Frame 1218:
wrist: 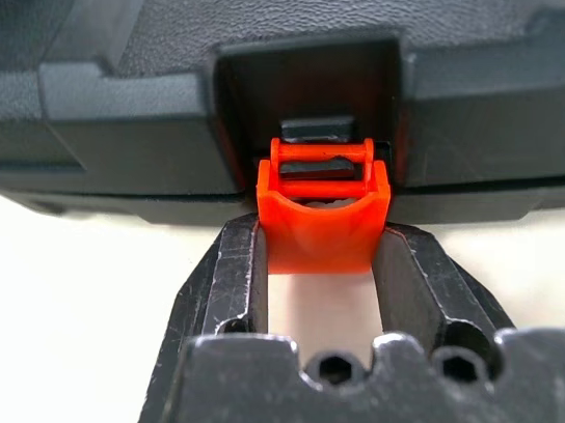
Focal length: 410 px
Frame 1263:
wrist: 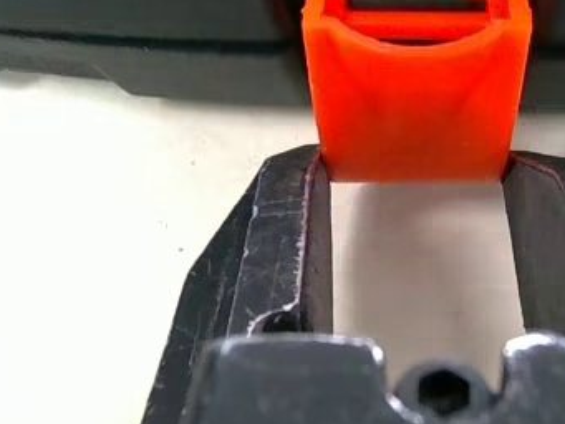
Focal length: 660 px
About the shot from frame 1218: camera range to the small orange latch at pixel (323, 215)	8 centimeters
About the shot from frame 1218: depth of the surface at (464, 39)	6 centimeters
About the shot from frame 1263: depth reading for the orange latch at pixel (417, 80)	8 centimeters
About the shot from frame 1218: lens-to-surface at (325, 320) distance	11 centimeters
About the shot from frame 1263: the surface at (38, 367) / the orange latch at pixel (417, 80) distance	8 centimeters
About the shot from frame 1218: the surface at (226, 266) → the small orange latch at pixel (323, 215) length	2 centimeters
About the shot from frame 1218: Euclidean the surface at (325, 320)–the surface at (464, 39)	7 centimeters
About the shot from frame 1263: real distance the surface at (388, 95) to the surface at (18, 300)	8 centimeters
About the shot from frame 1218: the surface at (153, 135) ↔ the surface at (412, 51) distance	5 centimeters
